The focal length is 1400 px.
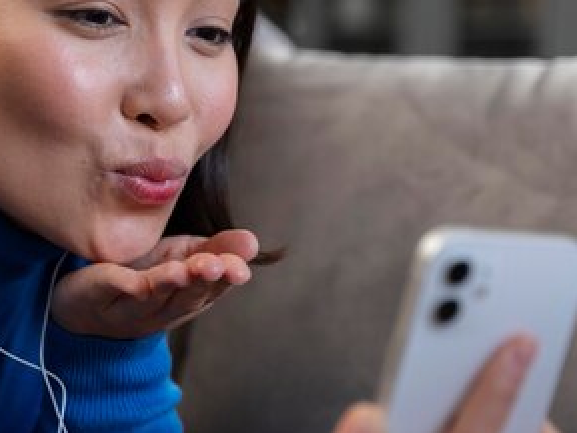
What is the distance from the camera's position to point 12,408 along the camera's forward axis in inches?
40.3

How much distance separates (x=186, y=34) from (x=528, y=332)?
1.24ft

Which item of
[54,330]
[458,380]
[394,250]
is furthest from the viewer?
[394,250]

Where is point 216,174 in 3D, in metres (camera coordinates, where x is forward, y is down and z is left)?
(1.04, -0.03, 0.05)

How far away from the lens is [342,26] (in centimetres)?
569

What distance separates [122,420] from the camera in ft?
3.15

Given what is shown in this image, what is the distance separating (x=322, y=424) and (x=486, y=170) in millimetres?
256

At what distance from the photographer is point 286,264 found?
48.0 inches

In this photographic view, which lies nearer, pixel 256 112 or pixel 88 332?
pixel 88 332

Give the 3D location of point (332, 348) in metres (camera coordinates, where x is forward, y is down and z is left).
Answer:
(1.17, 0.11, -0.04)

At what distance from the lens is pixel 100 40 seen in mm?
799

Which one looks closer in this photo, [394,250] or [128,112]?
[128,112]

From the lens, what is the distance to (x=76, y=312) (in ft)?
2.97

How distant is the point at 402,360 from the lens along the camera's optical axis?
20.2 inches

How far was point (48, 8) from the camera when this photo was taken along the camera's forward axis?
80cm

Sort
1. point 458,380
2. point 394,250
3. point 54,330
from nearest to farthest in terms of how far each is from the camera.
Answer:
point 458,380
point 54,330
point 394,250

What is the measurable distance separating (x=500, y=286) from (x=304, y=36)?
515 centimetres

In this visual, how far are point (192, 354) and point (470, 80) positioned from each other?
13.9 inches

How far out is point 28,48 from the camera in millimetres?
794

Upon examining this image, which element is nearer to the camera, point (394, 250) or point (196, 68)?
point (196, 68)

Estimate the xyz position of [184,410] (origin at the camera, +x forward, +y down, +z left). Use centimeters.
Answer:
(124, 17, 9)

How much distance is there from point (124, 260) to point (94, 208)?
0.15ft

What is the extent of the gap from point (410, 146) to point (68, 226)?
48 cm
